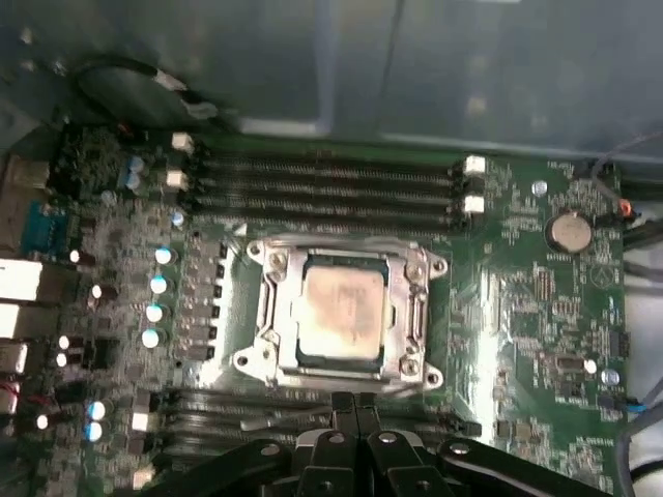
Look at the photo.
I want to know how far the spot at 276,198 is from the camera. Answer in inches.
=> ~8.5 inches
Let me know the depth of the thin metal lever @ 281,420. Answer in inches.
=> ~7.7 inches
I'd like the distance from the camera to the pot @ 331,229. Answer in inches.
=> No pot in view, so I can't say.
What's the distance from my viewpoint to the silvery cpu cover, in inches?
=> ~8.0 inches
